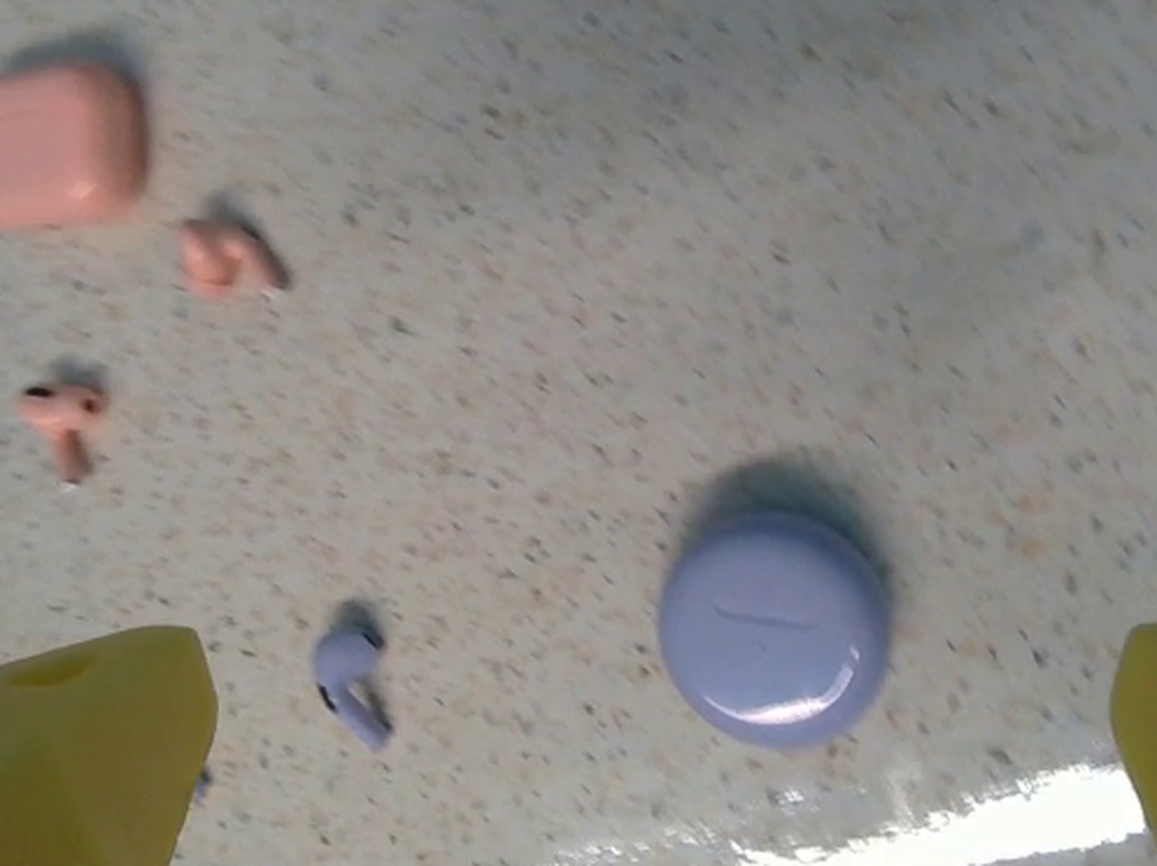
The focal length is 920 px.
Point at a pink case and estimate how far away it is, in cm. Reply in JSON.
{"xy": [50, 138], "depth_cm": 24.4}
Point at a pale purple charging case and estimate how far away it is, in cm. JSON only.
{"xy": [774, 615], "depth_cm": 18.4}
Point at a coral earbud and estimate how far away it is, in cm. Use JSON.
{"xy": [61, 410], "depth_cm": 25.8}
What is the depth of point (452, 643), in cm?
23.1
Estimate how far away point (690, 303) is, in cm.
20.8
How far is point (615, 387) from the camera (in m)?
0.215
